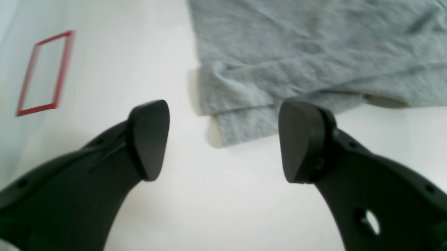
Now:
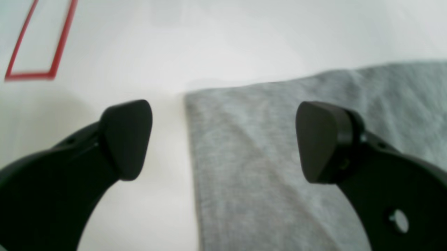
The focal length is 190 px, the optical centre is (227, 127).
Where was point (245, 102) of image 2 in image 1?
[196, 91]
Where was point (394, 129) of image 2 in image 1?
[312, 87]
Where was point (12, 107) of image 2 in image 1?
[23, 132]
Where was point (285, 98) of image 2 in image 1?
[225, 82]
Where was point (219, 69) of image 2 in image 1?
[174, 71]
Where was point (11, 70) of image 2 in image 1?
[20, 105]
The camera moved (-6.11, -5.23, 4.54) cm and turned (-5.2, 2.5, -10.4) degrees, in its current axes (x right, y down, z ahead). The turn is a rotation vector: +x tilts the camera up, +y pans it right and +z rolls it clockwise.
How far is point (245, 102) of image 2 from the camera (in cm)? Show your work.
Same point in image 1: (196, 91)
Lens distortion: small
Without the rotation = (196, 91) rotated by (5.2, -2.5, 10.4) degrees = (195, 67)
Disparity in x = 195 - 245 = -50 px
Pixels from centre = 195 - 227 = -32 px
Depth = (focal length × move right - pixels from centre × move ahead) / disparity = (190 × (-6.11) - (-32) × 4.54) / (-50) = (-1160.9 - (-145.28)) / (-50) = -1015.62 / (-50) = 20.3 cm
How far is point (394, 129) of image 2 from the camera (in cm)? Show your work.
Same point in image 1: (312, 87)
Lens distortion: small
Without the rotation = (312, 87) rotated by (5.2, -2.5, 10.4) degrees = (311, 85)
Disparity in x = 311 - 394 = -83 px
Pixels from centre = 311 - 227 = 84 px
Depth = (focal length × move right - pixels from centre × move ahead) / disparity = (190 × (-6.11) - 84 × 4.54) / (-83) = (-1160.9 - 381.36) / (-83) = -1542.26 / (-83) = 18.6 cm
